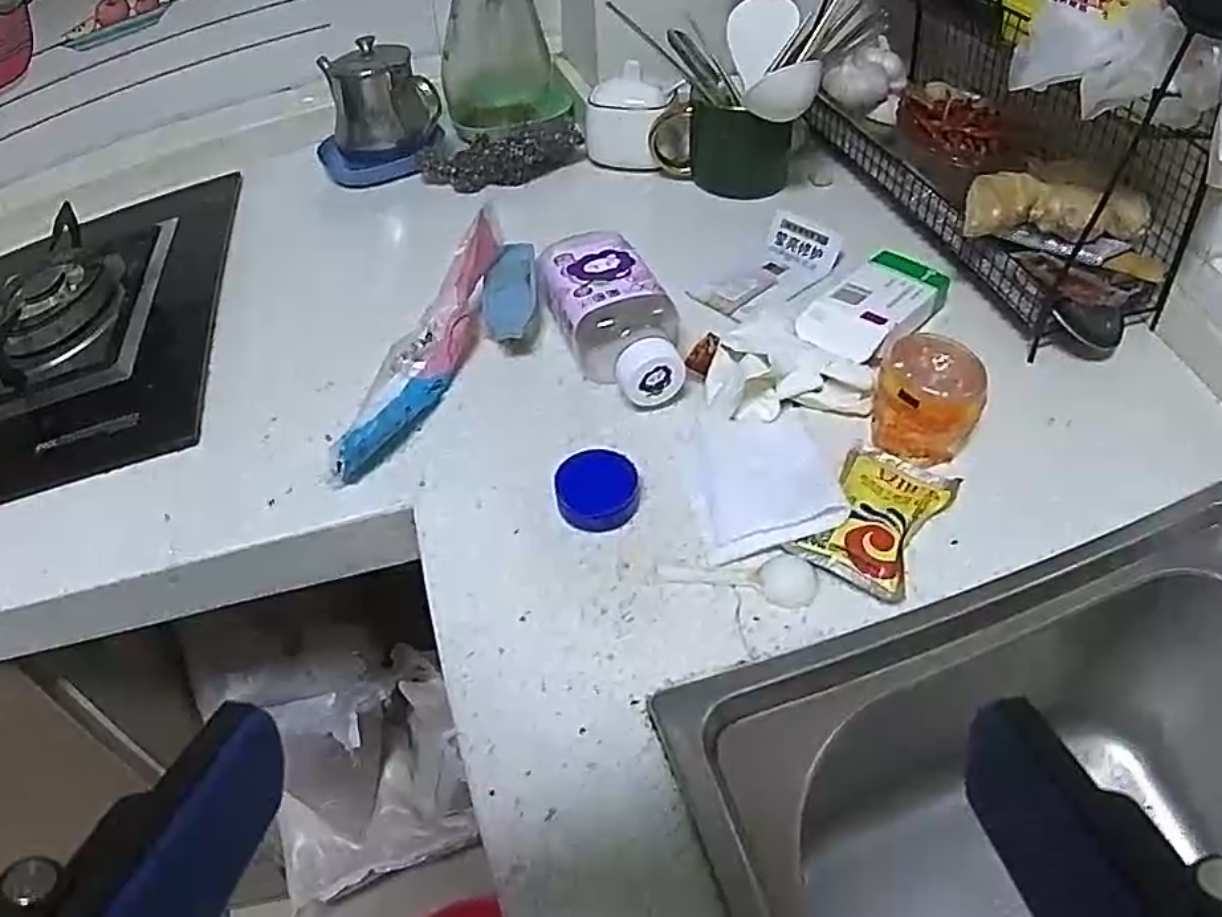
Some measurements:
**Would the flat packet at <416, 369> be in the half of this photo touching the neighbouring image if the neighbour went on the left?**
Yes.

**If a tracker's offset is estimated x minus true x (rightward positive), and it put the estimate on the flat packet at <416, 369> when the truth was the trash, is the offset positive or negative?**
Negative.

